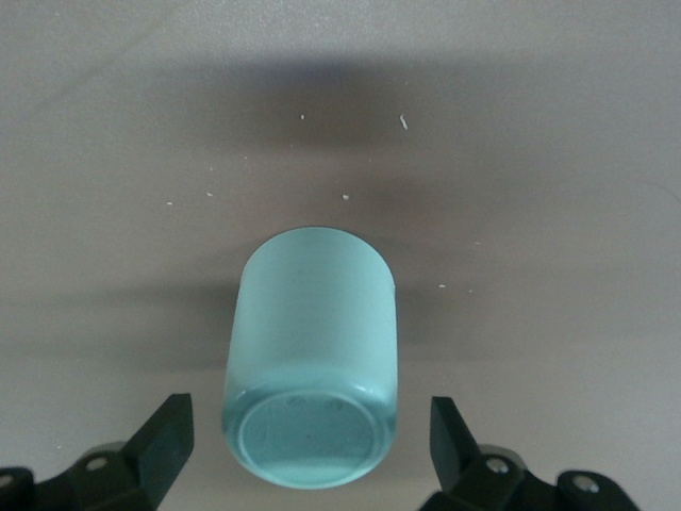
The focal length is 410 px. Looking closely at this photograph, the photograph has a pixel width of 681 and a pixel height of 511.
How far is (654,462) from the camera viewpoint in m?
0.264

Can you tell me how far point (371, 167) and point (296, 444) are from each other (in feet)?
0.359

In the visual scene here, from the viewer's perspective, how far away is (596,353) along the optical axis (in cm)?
22.2

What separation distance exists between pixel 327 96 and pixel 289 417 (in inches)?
4.61

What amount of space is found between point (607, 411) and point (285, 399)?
0.716 ft

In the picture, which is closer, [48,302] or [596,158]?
[596,158]

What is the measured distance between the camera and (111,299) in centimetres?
19.9

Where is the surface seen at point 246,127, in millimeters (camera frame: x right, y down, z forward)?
(-39, -52, 164)

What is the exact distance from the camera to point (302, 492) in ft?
0.880

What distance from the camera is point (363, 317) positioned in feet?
0.494

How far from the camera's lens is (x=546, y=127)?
0.548ft

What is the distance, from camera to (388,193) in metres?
0.179

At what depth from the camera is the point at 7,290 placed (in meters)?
0.195

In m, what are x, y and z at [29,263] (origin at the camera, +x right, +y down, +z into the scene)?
(-0.146, 0.003, 0.189)

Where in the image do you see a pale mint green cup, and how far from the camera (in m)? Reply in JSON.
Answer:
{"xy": [311, 361], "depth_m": 0.122}

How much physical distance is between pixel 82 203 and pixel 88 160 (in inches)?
0.81

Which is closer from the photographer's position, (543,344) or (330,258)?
(330,258)

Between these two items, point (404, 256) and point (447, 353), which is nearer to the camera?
point (404, 256)
